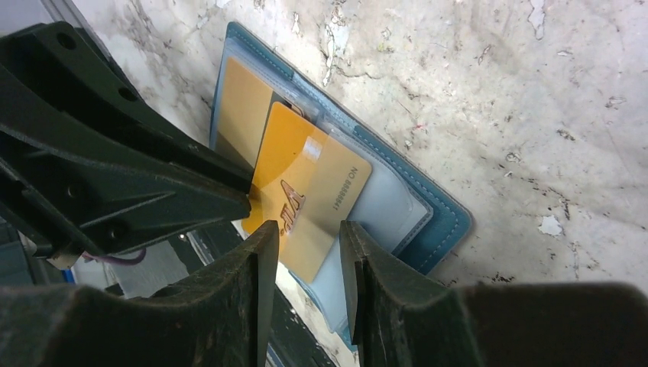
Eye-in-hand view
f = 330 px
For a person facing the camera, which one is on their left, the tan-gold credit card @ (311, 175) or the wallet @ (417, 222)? the wallet
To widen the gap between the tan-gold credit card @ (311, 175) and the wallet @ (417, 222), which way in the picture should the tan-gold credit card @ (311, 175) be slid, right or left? left
